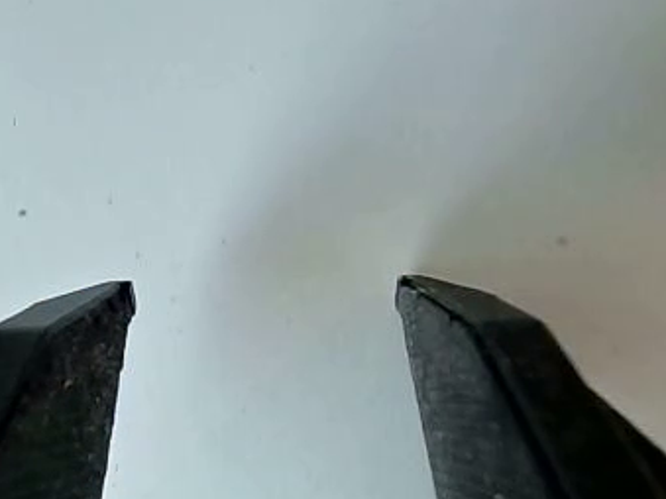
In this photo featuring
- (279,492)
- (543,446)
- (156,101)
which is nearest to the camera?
(543,446)

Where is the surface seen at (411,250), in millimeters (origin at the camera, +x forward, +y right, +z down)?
(110, 14, 0)

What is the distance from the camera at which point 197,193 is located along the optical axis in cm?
12.4

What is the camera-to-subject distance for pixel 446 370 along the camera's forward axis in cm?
7.9

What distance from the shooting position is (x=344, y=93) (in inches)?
4.96

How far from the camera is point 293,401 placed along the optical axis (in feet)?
0.331

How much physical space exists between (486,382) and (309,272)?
48 mm

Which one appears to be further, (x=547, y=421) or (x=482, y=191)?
(x=482, y=191)

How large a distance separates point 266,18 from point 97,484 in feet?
0.350

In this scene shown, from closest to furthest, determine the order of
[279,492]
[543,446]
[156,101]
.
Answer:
[543,446] → [279,492] → [156,101]

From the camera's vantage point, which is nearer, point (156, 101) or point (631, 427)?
point (631, 427)

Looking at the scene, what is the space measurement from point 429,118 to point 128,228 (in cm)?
6.6

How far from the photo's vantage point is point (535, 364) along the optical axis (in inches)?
2.70

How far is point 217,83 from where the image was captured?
135 mm

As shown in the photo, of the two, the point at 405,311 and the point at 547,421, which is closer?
the point at 547,421

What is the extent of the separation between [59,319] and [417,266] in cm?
6.1

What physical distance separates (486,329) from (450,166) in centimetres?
4.9

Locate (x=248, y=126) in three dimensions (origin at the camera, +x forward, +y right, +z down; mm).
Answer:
(128, -18, -27)

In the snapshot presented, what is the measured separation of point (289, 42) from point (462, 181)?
5.2 cm

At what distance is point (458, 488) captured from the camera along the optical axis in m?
0.077

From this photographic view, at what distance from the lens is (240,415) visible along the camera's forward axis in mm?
101

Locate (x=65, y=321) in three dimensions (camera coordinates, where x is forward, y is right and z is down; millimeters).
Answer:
(72, -34, 9)

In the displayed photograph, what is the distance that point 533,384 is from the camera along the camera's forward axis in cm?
6.6
